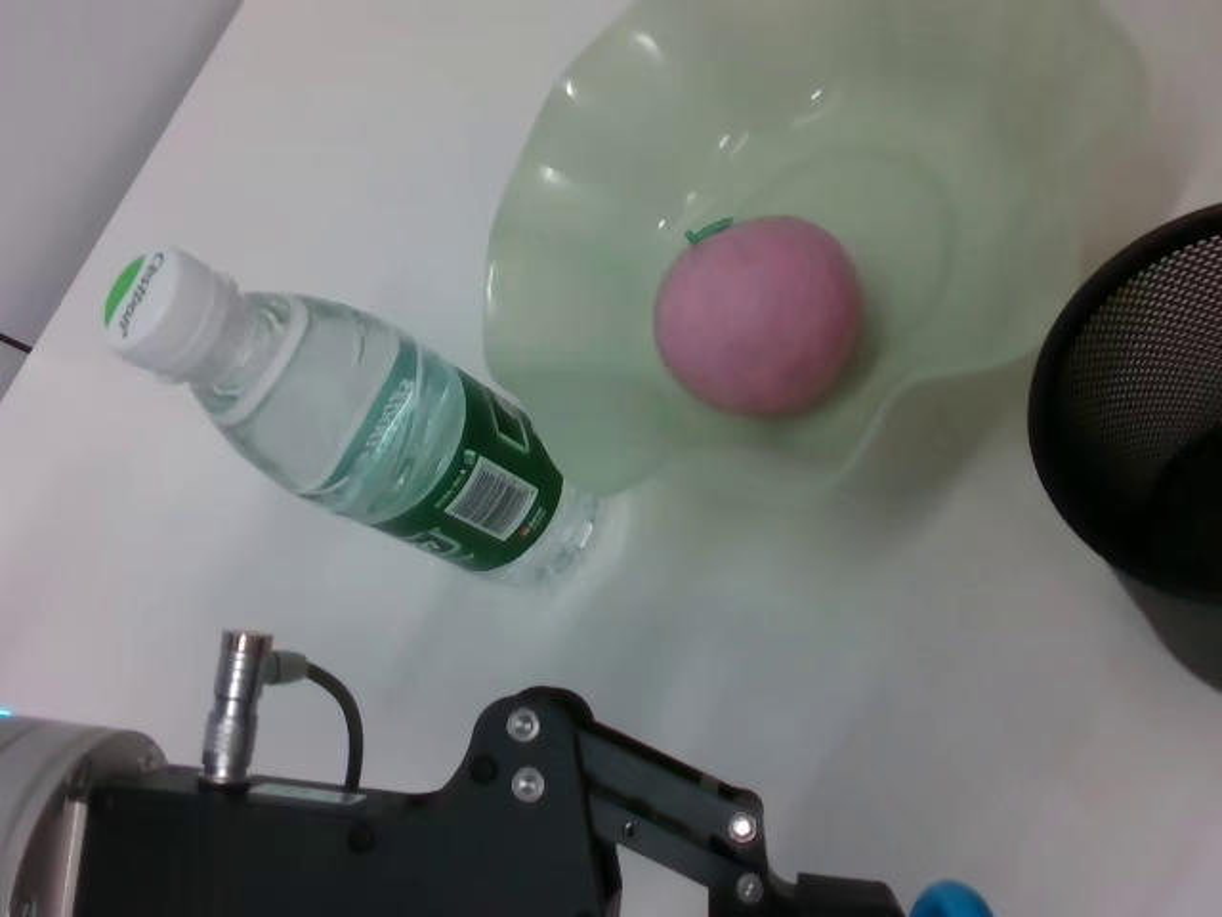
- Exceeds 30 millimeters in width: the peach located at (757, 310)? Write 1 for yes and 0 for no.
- 1
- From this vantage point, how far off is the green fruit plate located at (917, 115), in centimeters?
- That's 40 centimeters.
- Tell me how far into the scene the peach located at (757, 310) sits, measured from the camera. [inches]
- Around 14 inches.
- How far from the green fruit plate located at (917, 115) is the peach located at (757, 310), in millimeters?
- Around 109 millimeters, point to point.
